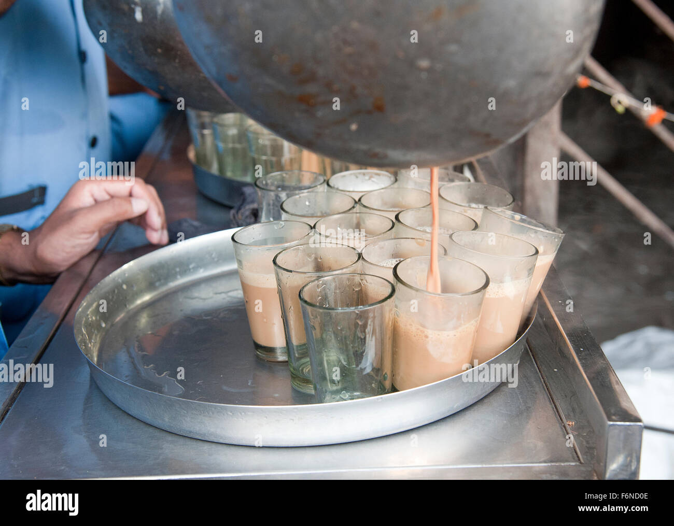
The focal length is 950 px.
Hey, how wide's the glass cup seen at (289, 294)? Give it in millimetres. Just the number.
59

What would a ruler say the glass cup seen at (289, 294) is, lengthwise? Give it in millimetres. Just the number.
100

